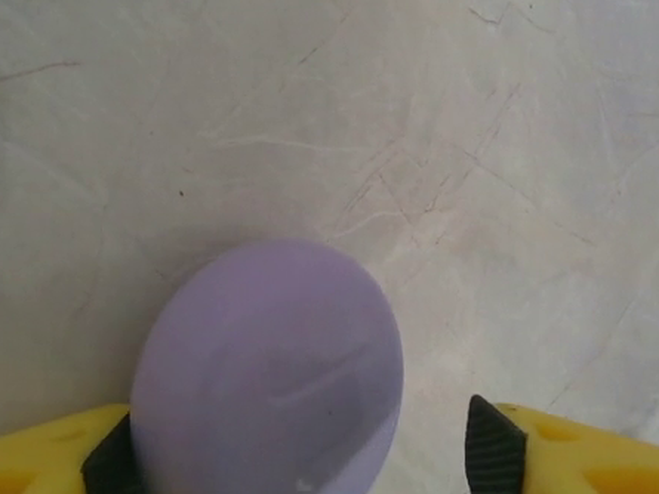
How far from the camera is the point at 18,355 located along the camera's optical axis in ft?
0.268

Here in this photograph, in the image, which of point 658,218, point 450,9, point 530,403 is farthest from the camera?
point 658,218

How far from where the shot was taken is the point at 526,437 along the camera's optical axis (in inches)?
3.05

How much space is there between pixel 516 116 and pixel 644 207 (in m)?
0.072

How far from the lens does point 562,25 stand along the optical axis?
5.79 inches

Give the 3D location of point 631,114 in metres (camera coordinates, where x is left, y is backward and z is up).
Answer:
(-0.089, -0.173, 0.039)

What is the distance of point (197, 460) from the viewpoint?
76mm

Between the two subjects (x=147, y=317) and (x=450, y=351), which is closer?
(x=147, y=317)

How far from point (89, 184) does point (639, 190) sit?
0.163m

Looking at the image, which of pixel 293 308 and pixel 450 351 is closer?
pixel 293 308

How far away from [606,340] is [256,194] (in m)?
0.131

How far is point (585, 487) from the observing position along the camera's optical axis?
0.065 meters

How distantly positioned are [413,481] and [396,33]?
99 mm

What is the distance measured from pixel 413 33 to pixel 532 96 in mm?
42

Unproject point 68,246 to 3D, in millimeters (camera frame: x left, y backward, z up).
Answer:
(38, -84, 0)

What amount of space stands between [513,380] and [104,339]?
0.353ft

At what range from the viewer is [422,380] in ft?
0.440

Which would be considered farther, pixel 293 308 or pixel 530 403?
pixel 530 403

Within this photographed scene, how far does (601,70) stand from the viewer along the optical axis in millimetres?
161

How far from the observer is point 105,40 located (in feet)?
0.269

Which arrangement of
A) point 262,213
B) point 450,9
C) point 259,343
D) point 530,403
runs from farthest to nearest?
point 530,403, point 450,9, point 262,213, point 259,343

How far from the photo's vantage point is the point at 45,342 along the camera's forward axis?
0.274 feet

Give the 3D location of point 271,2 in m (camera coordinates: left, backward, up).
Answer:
(0.010, -0.097, 0.042)
